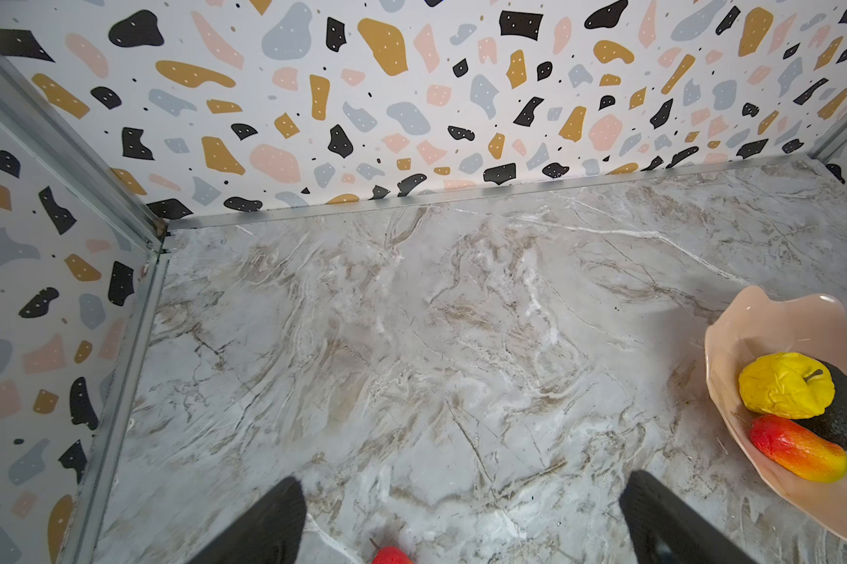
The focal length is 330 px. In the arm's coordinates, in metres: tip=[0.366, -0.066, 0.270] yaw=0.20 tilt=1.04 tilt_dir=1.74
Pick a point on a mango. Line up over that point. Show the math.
Mango: pixel (809, 456)
Spot straight below the gripper: (445, 523)
Gap right in the image ≈ 0.350 m
Gap up in the image ≈ 0.046 m
Image right, in the arm's axes = (cos(yaw), sin(yaw)) = (cos(0.20), sin(0.20)) = (0.980, 0.199)
Image up, in the arm's axes = (-sin(yaw), cos(yaw)) = (-0.199, 0.980)
Move = gap right · image right + gap up · image up = 0.350 · (0.980, 0.199) + 0.046 · (-0.199, 0.980) = (0.334, 0.115) m
Target = tip + move = (0.366, -0.066) + (0.334, 0.115) = (0.700, 0.049) m
Length of the move = √(0.334² + 0.115²) = 0.353 m
Lined up already (within 0.02 m)? 0.353 ≥ 0.02, so no
